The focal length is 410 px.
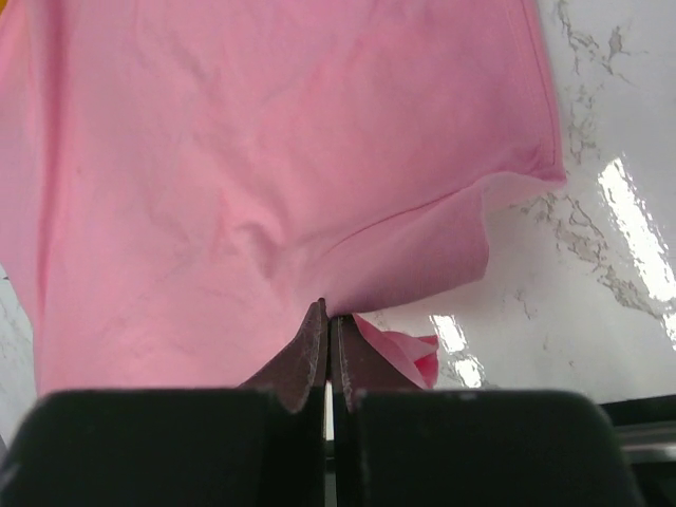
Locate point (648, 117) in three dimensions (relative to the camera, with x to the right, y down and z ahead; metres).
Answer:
(0.142, -0.062, 0.186)

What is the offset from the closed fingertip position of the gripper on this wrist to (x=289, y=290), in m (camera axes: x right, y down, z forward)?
(-0.033, 0.007, 0.161)

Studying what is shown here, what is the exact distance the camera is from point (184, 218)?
347mm

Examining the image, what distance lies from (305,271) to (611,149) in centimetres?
19.5

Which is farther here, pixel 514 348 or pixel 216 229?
pixel 216 229

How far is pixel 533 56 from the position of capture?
201 millimetres

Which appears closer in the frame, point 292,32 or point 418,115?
point 418,115

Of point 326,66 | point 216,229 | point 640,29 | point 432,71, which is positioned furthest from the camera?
point 216,229

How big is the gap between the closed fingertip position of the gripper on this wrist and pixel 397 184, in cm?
12.6

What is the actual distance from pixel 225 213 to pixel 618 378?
27.6 centimetres

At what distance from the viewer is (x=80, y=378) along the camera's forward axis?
0.504m

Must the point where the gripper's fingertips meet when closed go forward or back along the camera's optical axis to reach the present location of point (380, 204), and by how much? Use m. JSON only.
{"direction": "forward", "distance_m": 0.110}

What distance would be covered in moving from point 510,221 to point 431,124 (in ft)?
0.229

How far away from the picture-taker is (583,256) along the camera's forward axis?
212mm

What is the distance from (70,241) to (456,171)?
41.8cm

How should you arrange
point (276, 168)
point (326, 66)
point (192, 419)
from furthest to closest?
point (276, 168)
point (326, 66)
point (192, 419)

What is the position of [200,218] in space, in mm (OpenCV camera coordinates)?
(-111, -30, 338)

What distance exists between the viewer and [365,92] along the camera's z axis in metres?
0.247

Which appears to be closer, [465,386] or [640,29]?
[640,29]

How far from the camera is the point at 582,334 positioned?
22.1 cm

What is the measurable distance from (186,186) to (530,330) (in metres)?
0.274

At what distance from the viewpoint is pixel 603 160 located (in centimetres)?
19.8

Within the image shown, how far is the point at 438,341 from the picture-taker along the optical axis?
0.866 feet

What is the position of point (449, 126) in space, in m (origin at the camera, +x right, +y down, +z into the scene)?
(0.063, -0.071, 0.229)

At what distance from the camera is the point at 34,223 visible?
1.556ft

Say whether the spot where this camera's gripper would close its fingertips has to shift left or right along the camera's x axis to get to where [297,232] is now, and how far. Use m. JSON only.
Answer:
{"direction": "left", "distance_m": 0.026}

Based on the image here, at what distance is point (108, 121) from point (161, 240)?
0.116 metres
